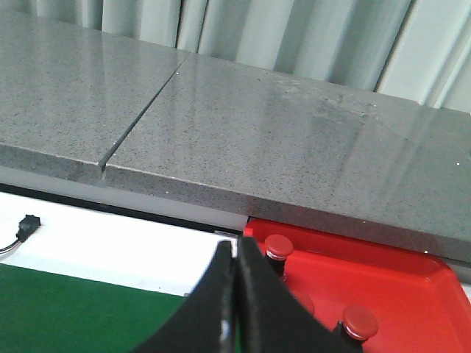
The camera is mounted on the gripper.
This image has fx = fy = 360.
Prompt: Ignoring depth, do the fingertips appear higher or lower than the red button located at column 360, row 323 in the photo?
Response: higher

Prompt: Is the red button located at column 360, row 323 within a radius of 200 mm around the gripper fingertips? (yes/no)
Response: no

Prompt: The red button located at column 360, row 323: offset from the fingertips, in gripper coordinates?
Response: right by 132 mm, down by 223 mm, forward by 212 mm

